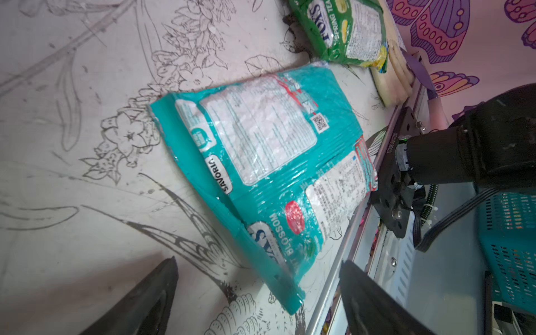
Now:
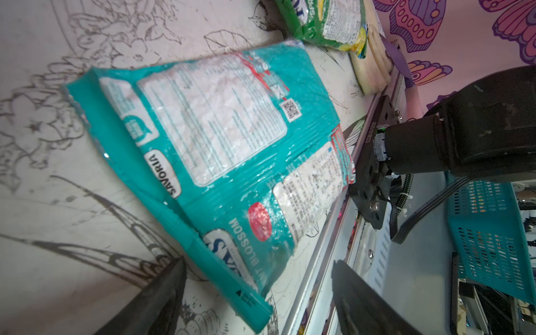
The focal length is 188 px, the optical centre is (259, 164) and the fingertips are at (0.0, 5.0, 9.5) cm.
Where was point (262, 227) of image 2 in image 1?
[296, 222]
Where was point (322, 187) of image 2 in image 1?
[347, 191]
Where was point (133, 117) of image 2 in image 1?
[199, 129]
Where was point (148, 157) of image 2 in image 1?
[208, 161]
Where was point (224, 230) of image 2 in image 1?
[265, 223]
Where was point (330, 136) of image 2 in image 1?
[355, 146]
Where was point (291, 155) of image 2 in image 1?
[321, 162]
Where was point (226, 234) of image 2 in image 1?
[266, 226]
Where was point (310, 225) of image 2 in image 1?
[336, 224]
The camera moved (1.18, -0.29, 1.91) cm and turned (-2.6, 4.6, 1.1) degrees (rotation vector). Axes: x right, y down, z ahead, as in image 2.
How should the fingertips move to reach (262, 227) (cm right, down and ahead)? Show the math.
Match in image 1: (296, 222)
Lens distortion: small
Corrected for the turn = (296, 222) rotated by (2.6, -4.6, -1.1) degrees = (281, 212)
Shift in x = 281 - 262 = 19 px
Pixels from centre = 281 - 259 = 22 px
Depth = (focal length · move right - pixels from centre · move ahead) / shift = (188 · 1.18 - 22 · 1.91) / 19 = (221.84 - 42.02) / 19 = 179.82 / 19 = 9.5 cm
Right of the camera ≈ 0.2 cm
Down from the camera ≈ 3.0 cm
From the fingertips = (right, down, depth) - fingertips = (0.2, 3.0, 9.5) - (0.0, 5.0, 9.5) = (0.2, -2.0, 0.0) cm
Is that point where the fingertips would close? no
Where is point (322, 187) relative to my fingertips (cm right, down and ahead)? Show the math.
Match in image 1: (347, 191)
Lens distortion: small
Corrected for the turn = (347, 191) rotated by (2.6, -4.6, -1.1) degrees = (329, 180)
Shift in x = 329 - 322 = 7 px, too small to triangulate
Depth by eye ≈ 11.6 cm
Right of the camera = (x - centre x) · depth / focal length = (322 - 259) · 11.6 / 188 = 3.9 cm
Down from the camera = (y - centre y) · depth / focal length = (187 - 164) · 11.6 / 188 = 1.4 cm
From the fingertips = (right, down, depth) - fingertips = (3.9, 1.4, 11.6) - (0.0, 5.0, 9.5) = (3.9, -3.6, 2.1) cm
Is that point where the fingertips would close? no
